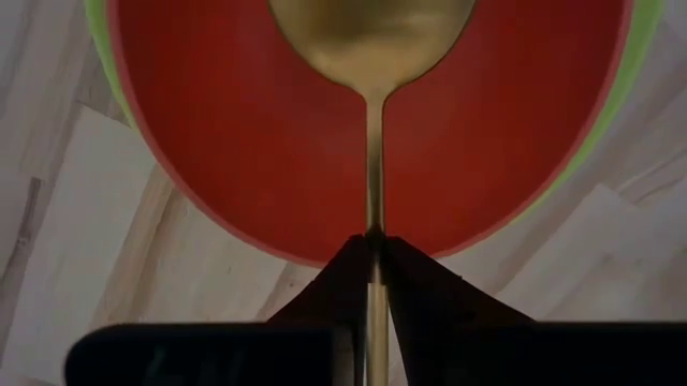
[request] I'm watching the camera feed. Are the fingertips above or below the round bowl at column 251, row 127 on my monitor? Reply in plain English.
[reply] The fingertips appear below the round bowl at column 251, row 127 in the photo.
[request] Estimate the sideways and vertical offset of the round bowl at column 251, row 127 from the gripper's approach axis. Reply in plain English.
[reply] Shift 5.2 cm left and 3.2 cm up.
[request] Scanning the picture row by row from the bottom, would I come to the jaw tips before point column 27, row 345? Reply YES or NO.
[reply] NO.
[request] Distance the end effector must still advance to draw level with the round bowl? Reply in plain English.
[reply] 5.6 cm forward.
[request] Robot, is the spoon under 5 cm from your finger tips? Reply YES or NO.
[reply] NO.
